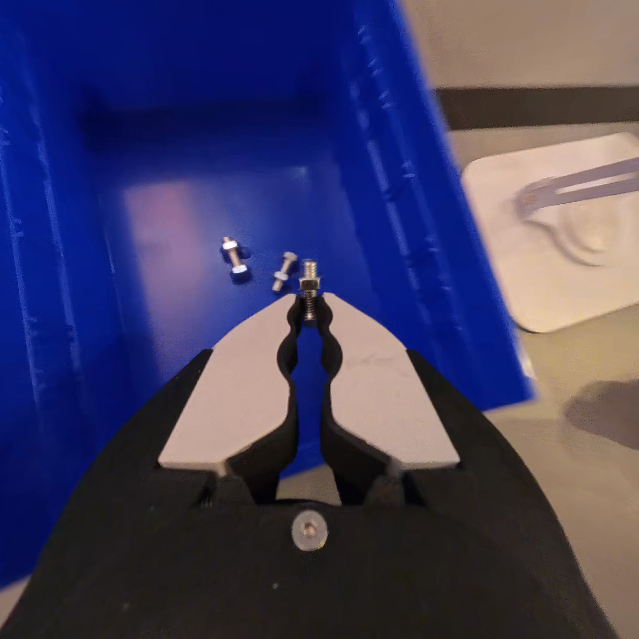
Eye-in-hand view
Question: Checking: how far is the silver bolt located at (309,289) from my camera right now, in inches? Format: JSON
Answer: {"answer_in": 5.1}

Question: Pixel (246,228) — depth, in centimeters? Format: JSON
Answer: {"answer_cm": 22.8}

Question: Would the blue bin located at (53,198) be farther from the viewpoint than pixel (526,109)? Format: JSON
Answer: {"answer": false}

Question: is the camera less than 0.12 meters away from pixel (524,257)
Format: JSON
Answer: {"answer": false}

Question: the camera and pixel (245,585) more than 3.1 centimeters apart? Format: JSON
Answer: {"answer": true}

